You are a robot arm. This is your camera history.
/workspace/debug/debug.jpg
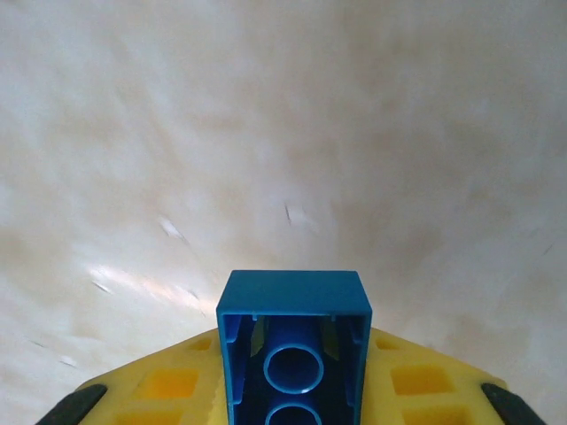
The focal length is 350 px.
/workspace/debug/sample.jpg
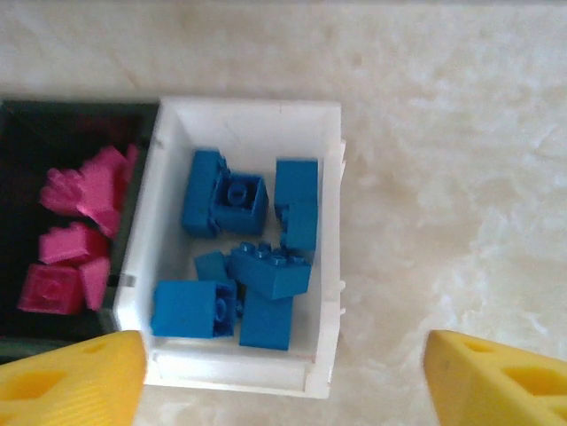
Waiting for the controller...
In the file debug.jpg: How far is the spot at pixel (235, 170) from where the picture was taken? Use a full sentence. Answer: From where the picture was taken, the spot at pixel (235, 170) is about 13.6 cm away.
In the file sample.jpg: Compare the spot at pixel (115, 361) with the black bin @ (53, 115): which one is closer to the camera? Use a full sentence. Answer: Between the spot at pixel (115, 361) and the black bin @ (53, 115), the one that comes first in depth is the spot at pixel (115, 361).
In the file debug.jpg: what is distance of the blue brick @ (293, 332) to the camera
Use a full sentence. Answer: The blue brick @ (293, 332) has a depth from the camera of 7.4 cm.
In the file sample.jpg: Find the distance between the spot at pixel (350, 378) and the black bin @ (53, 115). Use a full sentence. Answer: The Euclidean distance from the spot at pixel (350, 378) to the black bin @ (53, 115) measures 27.8 cm.
